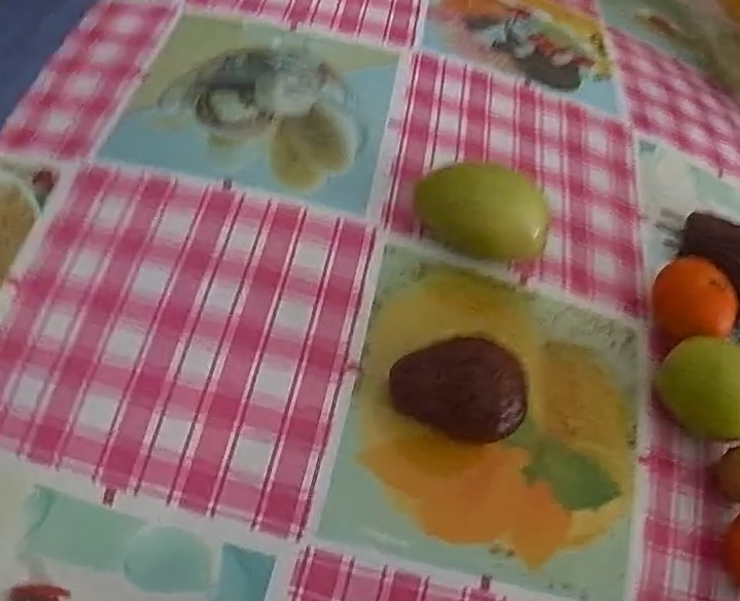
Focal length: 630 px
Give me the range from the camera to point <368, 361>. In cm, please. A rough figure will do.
About 22 cm from the camera.
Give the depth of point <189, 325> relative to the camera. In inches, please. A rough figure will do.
8 in from the camera.
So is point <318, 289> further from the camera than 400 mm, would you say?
No.
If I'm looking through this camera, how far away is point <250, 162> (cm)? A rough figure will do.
About 25 cm.
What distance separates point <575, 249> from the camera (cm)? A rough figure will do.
I'd say 27 cm.
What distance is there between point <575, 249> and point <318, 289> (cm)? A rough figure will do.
It comes to 12 cm.
